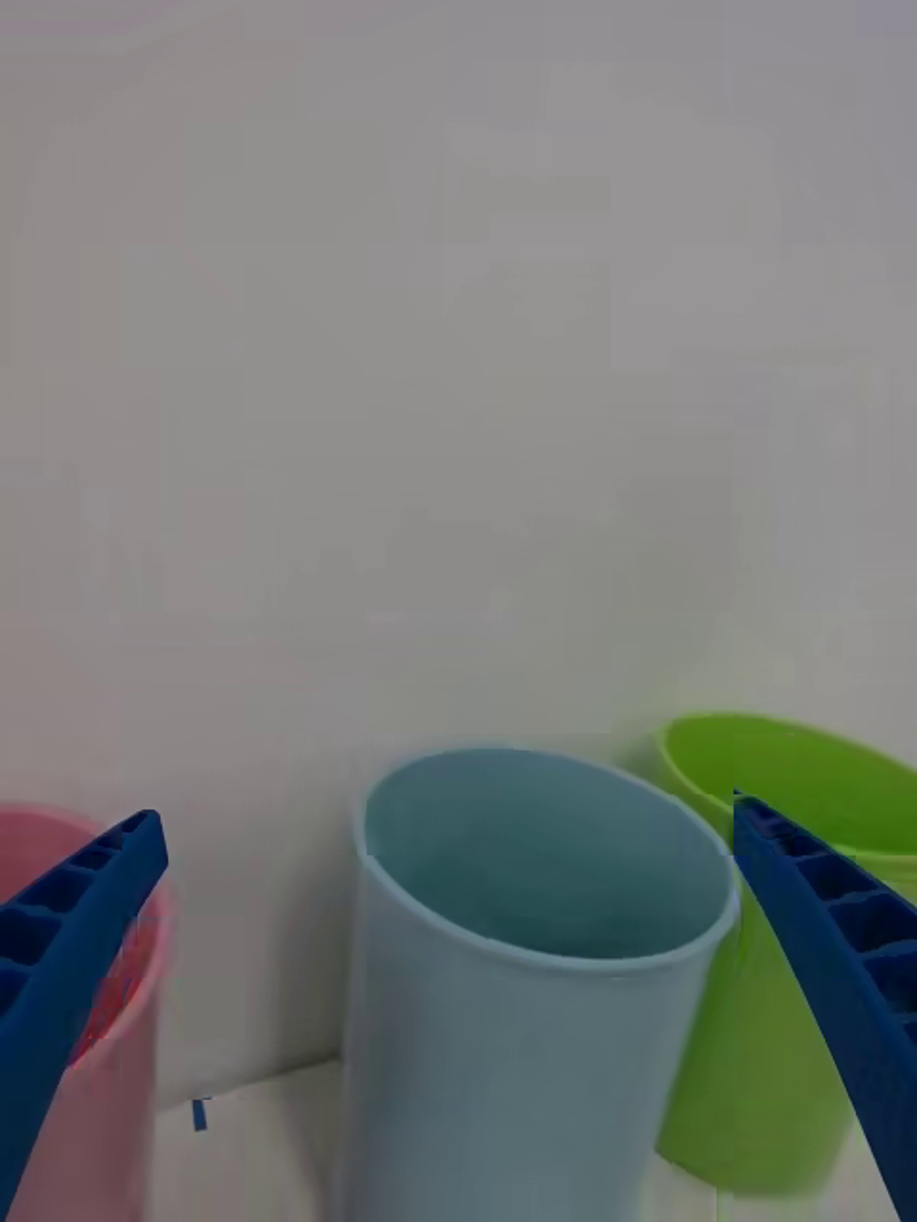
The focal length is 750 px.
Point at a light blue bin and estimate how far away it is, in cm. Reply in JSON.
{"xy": [516, 1032], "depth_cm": 26.2}
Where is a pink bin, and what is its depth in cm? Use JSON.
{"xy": [104, 1108], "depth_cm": 21.0}
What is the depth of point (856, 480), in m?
0.479
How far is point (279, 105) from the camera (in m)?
0.294
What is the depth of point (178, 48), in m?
0.275
